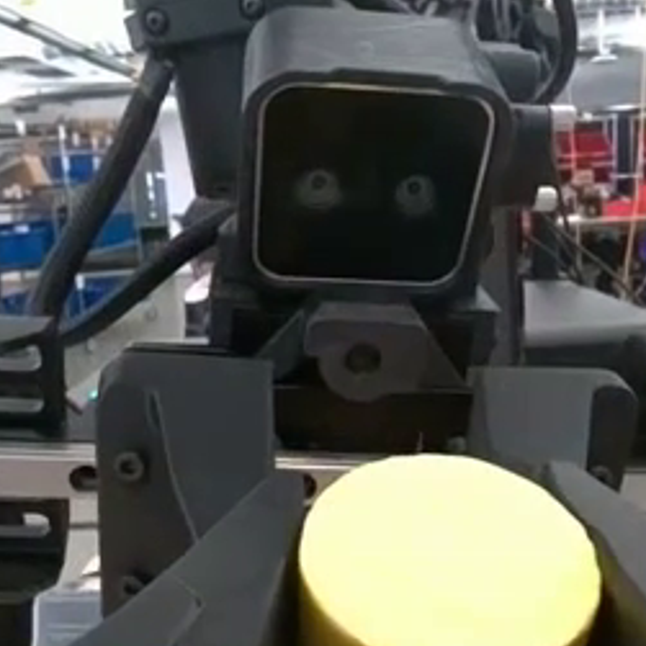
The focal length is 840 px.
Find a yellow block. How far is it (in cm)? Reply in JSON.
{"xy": [449, 575], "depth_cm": 8.0}
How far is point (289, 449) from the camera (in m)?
0.166
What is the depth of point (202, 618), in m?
0.067
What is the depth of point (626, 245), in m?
5.173
